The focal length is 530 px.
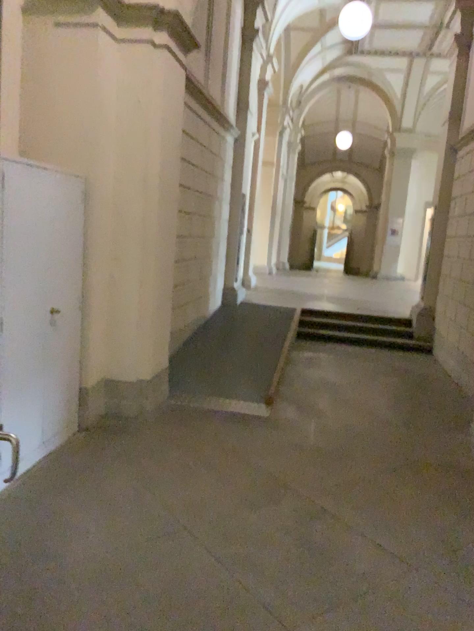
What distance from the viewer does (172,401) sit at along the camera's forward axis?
15.7 feet

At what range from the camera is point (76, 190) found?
3514 millimetres

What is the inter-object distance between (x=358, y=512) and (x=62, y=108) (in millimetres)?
3298

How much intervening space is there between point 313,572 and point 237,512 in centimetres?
61

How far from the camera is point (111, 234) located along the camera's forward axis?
3953 millimetres

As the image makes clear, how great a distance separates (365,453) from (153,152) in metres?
2.83

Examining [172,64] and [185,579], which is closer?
[185,579]

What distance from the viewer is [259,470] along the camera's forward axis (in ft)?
11.7

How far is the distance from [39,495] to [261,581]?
139cm

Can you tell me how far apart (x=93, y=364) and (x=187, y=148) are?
6.91ft

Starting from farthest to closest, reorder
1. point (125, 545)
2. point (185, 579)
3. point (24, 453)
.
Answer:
point (24, 453)
point (125, 545)
point (185, 579)

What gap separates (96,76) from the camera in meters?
3.71

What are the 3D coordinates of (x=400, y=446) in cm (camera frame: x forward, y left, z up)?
(419, -130, -109)

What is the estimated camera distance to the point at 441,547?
2.87 m

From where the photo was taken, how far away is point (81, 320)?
3850 mm

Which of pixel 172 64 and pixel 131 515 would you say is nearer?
pixel 131 515

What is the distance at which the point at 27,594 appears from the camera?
2.22m

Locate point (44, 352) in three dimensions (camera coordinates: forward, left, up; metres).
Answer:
(3.32, 1.20, -0.28)

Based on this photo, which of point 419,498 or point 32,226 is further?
point 419,498

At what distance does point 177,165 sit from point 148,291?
111 cm

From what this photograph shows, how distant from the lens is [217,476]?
344 centimetres

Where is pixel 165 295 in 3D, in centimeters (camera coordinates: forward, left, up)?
(455, 61, 11)

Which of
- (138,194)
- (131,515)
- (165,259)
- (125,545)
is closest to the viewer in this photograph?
(125,545)
